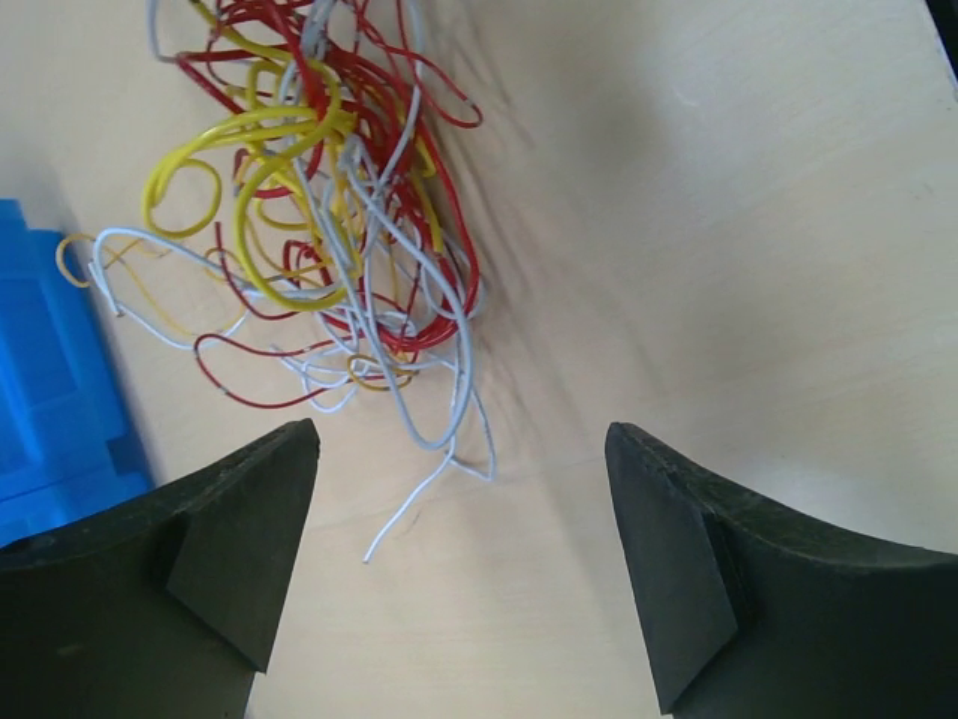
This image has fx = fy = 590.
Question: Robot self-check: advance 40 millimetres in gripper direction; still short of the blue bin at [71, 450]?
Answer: yes

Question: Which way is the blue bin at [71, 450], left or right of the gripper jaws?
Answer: left

